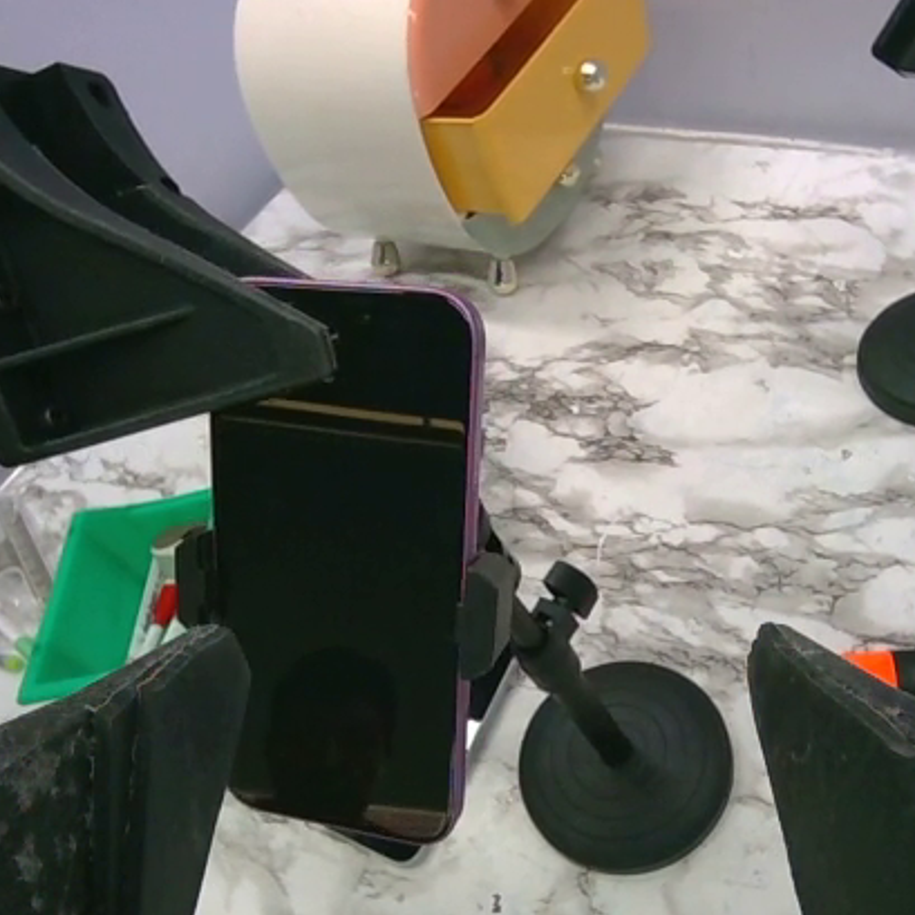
What sign is the black phone stand seen at column 625, row 759's horizontal offset from centre if rightward counts as positive, negative or positive?
Positive.

Should someone behind the camera, looking the same way, grab the black phone stand seen at column 625, row 759 with their left or right hand to avoid reaching across their body?
Right.

If I pad the canvas so the round holder seen at column 636, row 817 ends up centred, which side needs the extra padding, right or left?
Right.

